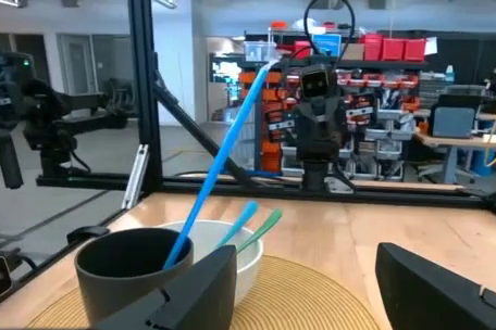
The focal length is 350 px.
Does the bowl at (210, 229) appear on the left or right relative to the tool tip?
left
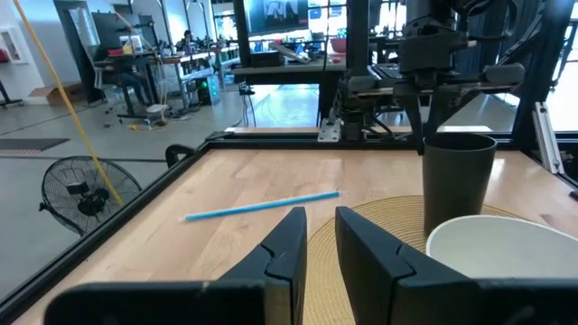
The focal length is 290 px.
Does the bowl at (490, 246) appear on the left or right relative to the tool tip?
right
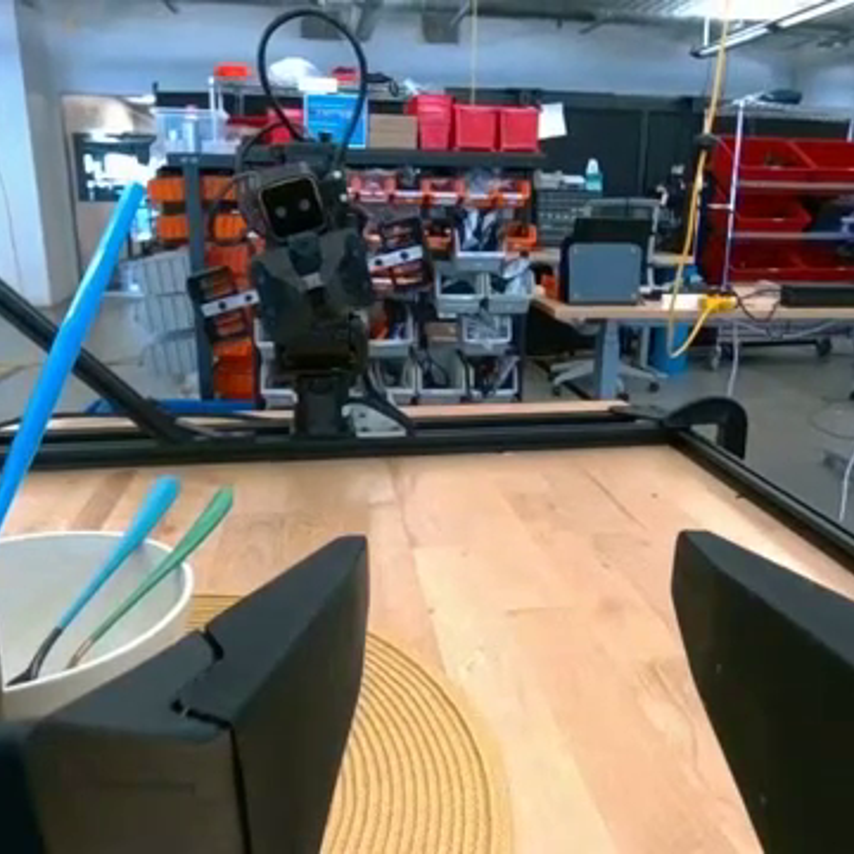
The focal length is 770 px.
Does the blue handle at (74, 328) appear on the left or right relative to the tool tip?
left
